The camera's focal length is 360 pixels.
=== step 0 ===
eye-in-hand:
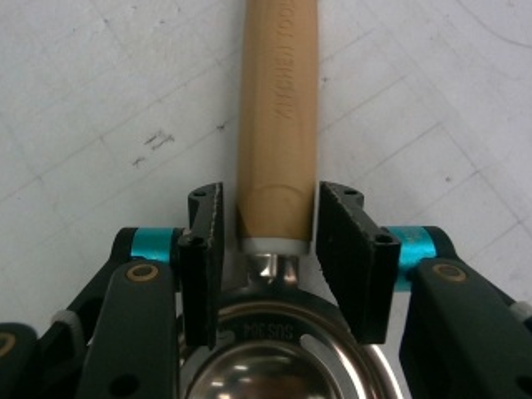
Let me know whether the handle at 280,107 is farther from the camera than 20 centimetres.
No.

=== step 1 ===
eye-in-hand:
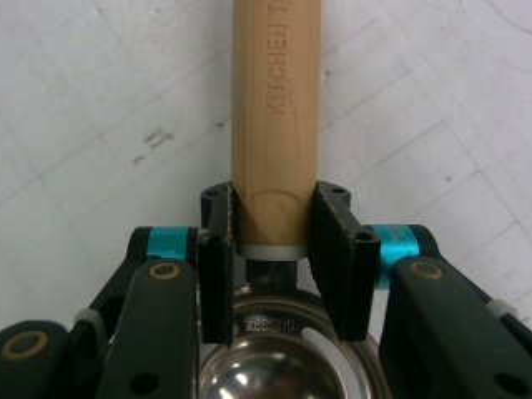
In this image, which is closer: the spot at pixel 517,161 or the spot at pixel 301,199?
The spot at pixel 301,199.

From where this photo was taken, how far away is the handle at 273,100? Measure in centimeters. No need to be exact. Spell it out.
Nine centimetres.

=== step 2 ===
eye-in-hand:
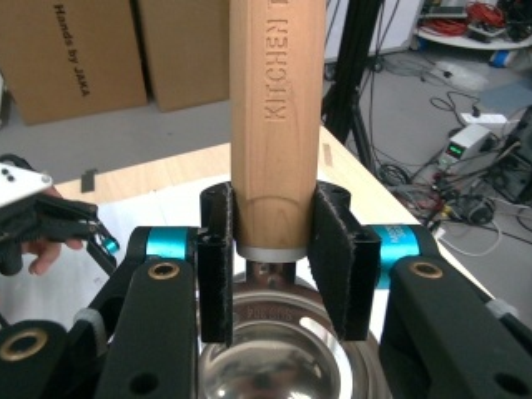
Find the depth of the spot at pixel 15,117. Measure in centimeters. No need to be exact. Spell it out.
One hundred seventy-eight centimetres.

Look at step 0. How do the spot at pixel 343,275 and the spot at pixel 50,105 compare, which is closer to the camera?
The spot at pixel 343,275.

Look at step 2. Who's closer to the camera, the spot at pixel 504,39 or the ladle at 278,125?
The ladle at 278,125.

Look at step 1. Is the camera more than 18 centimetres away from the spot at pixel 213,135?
No.

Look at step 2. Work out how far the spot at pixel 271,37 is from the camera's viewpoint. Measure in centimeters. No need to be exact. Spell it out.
Nine centimetres.

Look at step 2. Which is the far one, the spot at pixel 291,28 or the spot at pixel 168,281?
The spot at pixel 291,28.

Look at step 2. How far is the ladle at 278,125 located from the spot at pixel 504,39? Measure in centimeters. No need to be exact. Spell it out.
Three hundred three centimetres.

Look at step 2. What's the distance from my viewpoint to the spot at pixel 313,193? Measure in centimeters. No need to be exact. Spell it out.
Ten centimetres.

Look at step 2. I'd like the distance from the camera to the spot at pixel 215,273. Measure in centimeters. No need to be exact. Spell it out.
Seven centimetres.

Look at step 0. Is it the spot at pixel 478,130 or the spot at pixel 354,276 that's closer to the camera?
The spot at pixel 354,276.

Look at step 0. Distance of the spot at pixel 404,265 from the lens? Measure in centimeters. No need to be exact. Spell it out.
Eight centimetres.

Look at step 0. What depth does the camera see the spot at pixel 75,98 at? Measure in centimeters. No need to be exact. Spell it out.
Twelve centimetres.

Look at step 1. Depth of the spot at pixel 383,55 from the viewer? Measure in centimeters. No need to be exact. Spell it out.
Twelve centimetres.

